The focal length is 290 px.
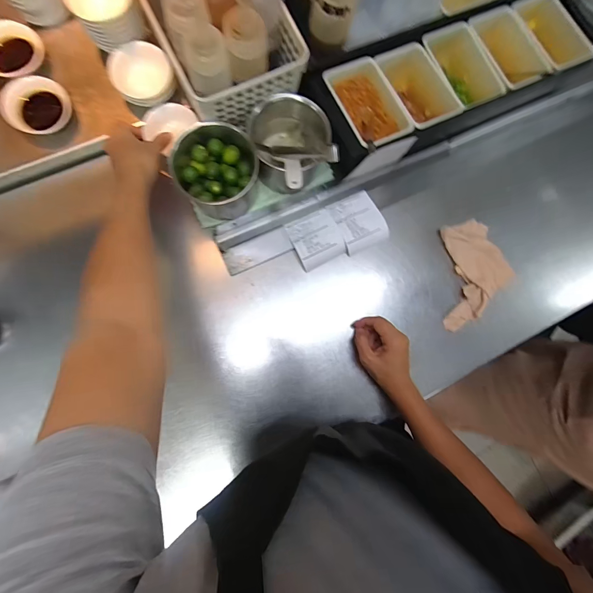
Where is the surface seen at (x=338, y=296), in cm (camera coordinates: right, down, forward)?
(7.2, 0.0, 49.8)

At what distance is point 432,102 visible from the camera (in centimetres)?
48.4

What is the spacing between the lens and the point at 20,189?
47.0 centimetres

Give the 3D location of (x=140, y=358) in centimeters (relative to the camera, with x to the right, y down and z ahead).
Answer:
(-13.9, 5.6, 26.2)

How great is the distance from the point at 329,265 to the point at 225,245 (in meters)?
0.173

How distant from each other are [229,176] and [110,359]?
0.310 meters

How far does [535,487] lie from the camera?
131.3 centimetres

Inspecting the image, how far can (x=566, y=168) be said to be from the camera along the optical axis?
1031 millimetres

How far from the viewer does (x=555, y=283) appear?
4.687 feet

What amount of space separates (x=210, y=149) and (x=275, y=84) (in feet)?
0.418

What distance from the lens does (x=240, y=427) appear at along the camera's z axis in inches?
17.92

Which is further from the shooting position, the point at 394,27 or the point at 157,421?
the point at 394,27

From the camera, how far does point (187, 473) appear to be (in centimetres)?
42.2

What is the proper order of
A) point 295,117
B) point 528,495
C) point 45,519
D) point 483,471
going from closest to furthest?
point 45,519 < point 483,471 < point 295,117 < point 528,495

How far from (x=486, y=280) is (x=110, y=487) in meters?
0.546

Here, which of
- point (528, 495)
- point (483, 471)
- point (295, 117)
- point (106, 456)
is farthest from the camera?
point (528, 495)

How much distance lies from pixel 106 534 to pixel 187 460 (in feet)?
0.992

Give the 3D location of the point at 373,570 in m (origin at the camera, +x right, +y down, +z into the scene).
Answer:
(0.052, 0.184, 0.197)

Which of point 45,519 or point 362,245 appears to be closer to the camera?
point 45,519

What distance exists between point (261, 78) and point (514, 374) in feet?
2.406

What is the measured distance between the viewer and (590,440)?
1.634 ft

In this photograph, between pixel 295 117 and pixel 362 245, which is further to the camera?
pixel 362 245

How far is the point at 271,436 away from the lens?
17.85 inches
